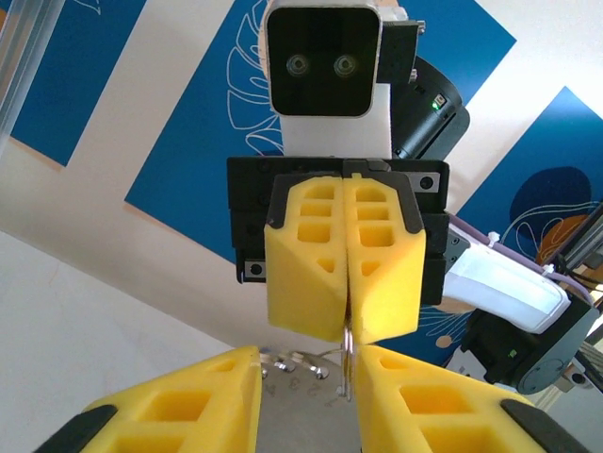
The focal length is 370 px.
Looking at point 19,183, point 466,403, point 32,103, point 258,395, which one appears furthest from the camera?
point 19,183

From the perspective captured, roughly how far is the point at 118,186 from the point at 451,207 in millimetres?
629

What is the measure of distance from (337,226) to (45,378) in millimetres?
524

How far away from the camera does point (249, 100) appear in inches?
24.83

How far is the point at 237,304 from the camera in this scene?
77.1 centimetres

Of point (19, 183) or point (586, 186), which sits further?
point (586, 186)

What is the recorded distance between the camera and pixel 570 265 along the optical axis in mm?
737

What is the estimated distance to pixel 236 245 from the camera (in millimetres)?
177

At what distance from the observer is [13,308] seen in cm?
52.0

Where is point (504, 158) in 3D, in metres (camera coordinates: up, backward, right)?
(0.127, -0.690, 0.380)

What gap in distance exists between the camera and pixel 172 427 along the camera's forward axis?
5.9cm

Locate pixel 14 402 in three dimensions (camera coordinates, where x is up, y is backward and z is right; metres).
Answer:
(-0.204, -0.426, -0.333)

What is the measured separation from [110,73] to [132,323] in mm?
418

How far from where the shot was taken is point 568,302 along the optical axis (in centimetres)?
36.5

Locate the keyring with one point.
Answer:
(350, 359)

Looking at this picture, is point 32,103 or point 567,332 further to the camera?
point 32,103

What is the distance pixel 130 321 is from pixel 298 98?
0.598 m

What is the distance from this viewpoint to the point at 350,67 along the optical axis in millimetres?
142
